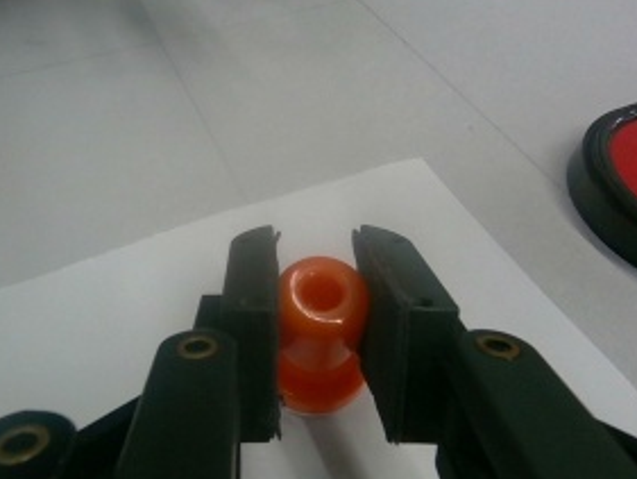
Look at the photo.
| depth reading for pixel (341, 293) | 8.2 cm |
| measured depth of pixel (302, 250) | 13.7 cm |
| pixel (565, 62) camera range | 20.2 cm |
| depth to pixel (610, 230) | 14.2 cm |
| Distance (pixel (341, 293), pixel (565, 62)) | 17.1 cm |
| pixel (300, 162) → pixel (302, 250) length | 3.5 cm |
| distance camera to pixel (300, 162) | 15.8 cm |
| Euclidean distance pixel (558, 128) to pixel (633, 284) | 6.4 cm |
